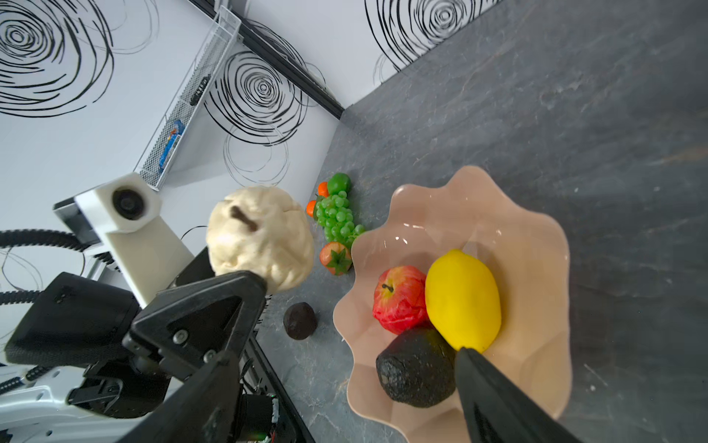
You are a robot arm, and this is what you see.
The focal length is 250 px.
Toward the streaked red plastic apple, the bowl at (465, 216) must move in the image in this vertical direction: down.
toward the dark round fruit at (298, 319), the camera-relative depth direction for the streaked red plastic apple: farther
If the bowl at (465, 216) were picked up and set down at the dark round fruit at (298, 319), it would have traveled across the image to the left.
